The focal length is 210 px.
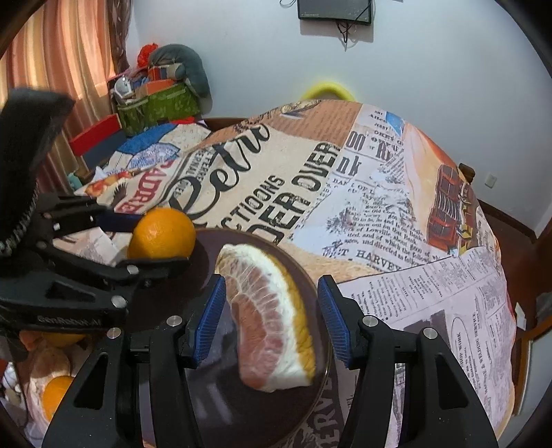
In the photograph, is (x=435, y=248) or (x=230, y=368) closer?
(x=230, y=368)

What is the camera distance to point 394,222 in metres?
0.215

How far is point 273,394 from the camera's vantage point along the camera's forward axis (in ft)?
0.351

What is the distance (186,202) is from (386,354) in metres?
0.254

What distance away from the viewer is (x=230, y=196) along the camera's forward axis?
262 mm

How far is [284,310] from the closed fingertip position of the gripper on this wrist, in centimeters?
1.7

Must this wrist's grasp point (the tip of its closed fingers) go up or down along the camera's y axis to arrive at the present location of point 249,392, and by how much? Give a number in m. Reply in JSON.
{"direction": "down", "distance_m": 0.072}

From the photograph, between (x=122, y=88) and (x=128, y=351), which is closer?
(x=128, y=351)

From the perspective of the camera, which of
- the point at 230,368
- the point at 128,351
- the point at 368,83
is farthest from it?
the point at 368,83

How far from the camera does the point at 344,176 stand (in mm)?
292

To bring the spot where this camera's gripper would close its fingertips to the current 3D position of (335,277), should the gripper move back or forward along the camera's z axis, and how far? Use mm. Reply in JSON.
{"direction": "forward", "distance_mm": 39}

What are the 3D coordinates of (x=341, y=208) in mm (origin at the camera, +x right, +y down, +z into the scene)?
(87, -25, 249)

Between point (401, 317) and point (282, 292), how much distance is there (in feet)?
0.333

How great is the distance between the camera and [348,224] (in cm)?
22.8

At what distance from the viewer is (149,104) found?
106.9 centimetres

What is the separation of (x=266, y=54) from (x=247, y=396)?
1.487 m

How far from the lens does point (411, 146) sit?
1.110ft

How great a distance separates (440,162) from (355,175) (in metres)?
0.224

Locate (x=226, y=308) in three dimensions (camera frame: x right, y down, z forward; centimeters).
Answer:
(-3.3, 6.1, 15.4)

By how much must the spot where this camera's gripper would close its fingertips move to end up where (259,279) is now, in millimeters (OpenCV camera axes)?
(-8, -2, 14)

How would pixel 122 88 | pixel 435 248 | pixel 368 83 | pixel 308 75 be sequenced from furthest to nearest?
pixel 122 88 > pixel 308 75 > pixel 368 83 > pixel 435 248

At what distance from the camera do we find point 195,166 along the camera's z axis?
306mm

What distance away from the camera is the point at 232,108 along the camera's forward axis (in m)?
1.381

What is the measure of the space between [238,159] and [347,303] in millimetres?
295

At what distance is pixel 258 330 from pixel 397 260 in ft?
0.474

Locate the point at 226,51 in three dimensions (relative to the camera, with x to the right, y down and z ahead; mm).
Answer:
(-293, -1195, 1046)

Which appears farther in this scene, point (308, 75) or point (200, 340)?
point (308, 75)
